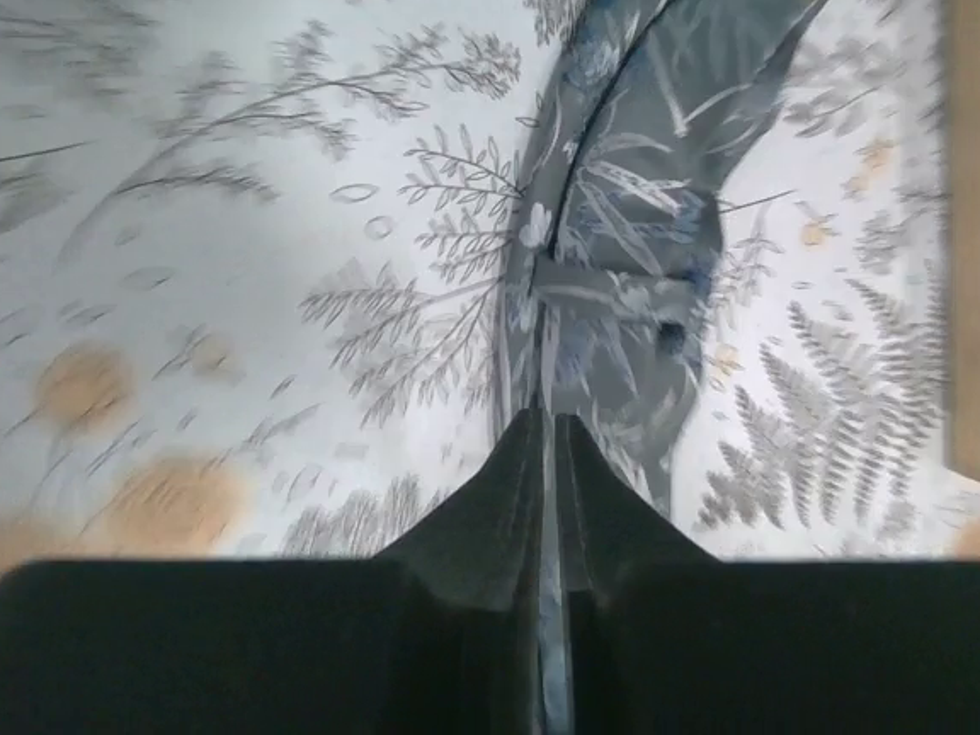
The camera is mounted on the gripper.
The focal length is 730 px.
| the floral cloth near (181, 155) horizontal side vs hand | Left. |
| forward reach from fingertips to the floral cloth near (181, 155) | 0.072 m. |
